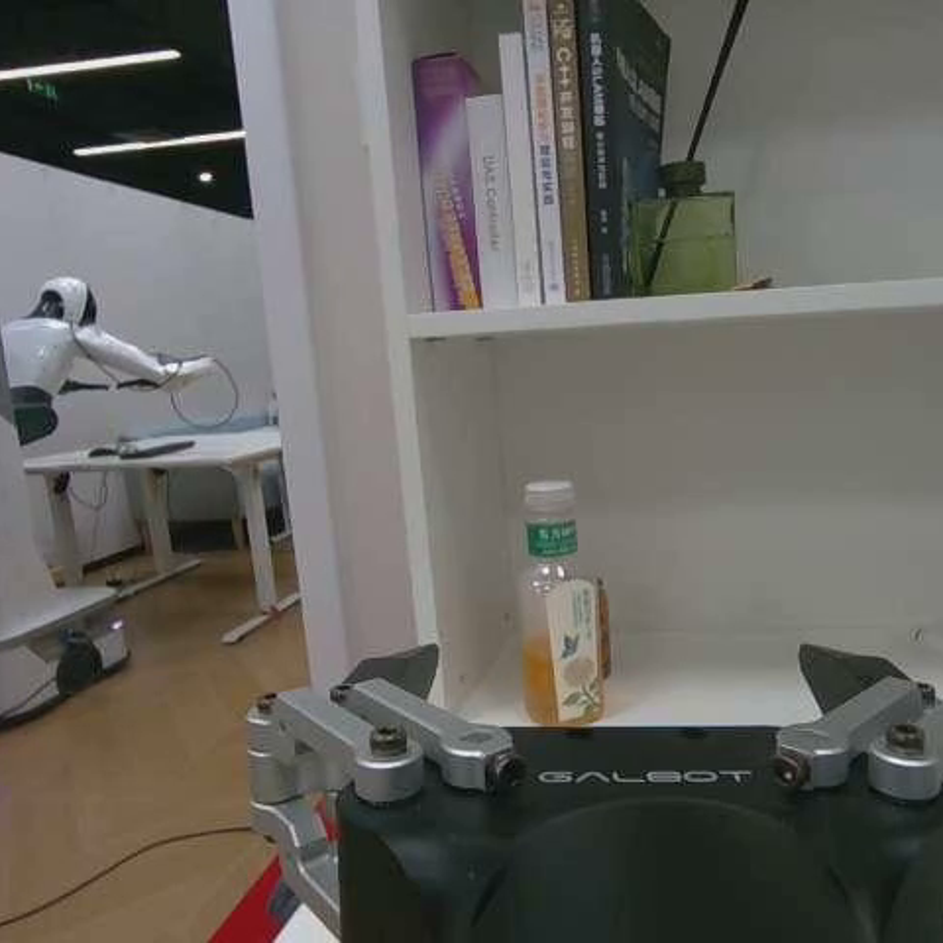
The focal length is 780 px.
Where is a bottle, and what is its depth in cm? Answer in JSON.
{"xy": [558, 604], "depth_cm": 62.2}
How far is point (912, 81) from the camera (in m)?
0.719
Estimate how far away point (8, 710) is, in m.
2.375
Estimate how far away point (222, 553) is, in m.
4.440
